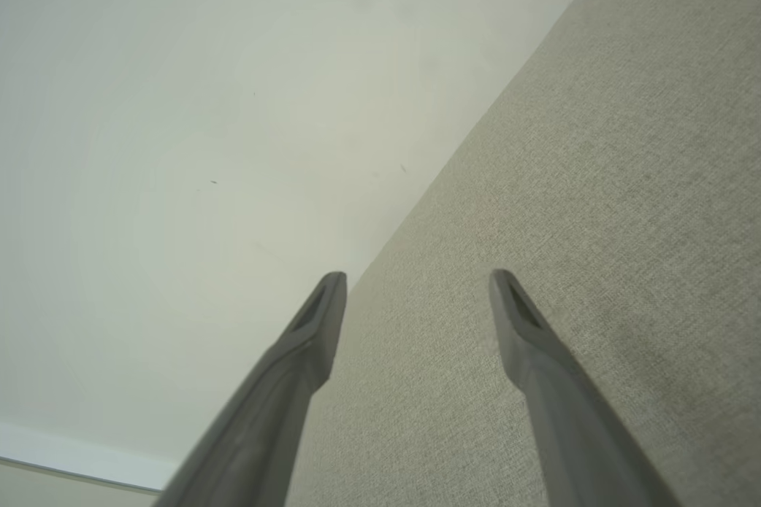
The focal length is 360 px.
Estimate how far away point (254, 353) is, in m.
0.804
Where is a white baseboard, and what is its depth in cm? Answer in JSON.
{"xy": [51, 449], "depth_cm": 92.1}
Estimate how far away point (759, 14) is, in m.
0.156
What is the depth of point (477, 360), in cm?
21.2
